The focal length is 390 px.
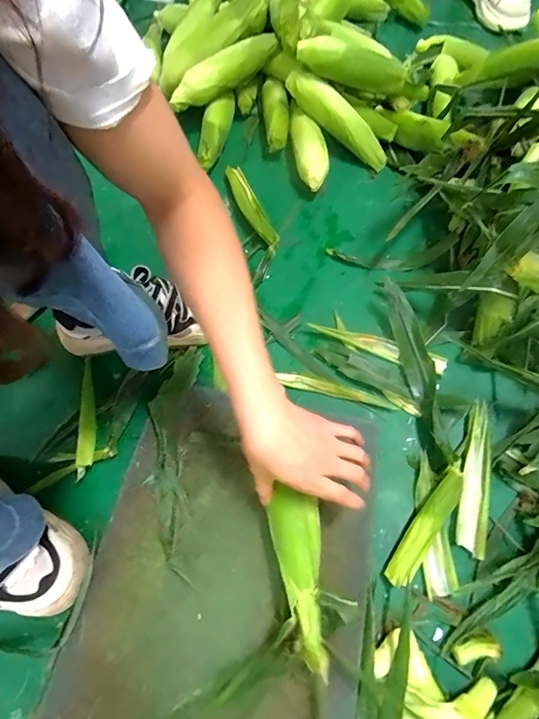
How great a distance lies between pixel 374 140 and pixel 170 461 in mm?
655

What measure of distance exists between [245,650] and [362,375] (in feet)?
1.174

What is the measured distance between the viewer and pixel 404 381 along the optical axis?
1.843 ft

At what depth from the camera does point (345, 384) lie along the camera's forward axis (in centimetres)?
56.1

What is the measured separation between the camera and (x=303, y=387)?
0.561 m

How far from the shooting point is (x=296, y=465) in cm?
37.9

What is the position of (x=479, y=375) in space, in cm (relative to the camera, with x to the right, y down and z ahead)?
(30.9, 2.4, 57.4)

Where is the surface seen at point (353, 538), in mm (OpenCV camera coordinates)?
(97, 206, 450)

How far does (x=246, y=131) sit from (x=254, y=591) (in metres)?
0.807

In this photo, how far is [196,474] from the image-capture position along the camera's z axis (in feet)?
1.643

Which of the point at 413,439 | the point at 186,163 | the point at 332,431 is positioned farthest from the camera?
the point at 413,439

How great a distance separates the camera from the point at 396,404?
548 millimetres

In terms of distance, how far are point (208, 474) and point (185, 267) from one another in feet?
0.899

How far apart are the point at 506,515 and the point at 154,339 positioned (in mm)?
482

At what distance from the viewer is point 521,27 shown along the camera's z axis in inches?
34.40

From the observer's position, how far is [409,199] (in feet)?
2.312

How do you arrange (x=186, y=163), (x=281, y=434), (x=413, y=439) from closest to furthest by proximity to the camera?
(x=186, y=163) < (x=281, y=434) < (x=413, y=439)

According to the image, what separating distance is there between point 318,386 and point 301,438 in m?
0.189

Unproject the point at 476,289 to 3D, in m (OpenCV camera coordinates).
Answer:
(0.280, -0.095, 0.529)

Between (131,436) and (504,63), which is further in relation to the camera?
(504,63)

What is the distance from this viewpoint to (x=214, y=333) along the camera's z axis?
366 mm

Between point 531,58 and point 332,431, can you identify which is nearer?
point 332,431
